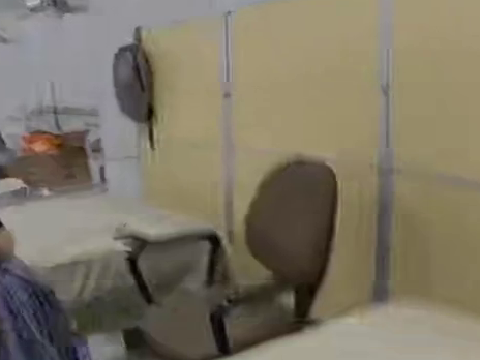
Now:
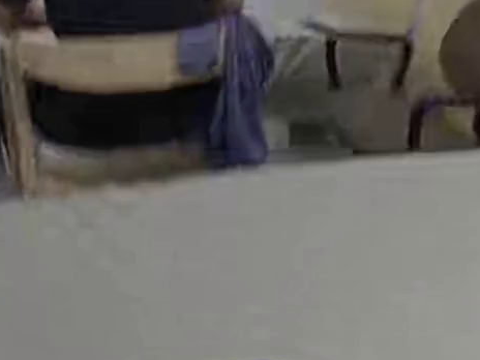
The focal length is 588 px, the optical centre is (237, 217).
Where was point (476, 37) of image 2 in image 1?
[274, 215]
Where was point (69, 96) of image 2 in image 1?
out of view
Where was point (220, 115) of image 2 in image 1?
out of view
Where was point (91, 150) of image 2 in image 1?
out of view
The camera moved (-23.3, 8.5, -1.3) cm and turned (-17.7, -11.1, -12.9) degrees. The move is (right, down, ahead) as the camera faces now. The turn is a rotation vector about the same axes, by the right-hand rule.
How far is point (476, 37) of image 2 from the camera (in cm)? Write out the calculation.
Same point in image 1: (274, 215)
Lens distortion: too large to triangulate
Depth ~ 166.4 cm
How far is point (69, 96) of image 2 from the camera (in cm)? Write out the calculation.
Same point in image 1: out of view, so can't triangulate
Depth ~ 114.8 cm
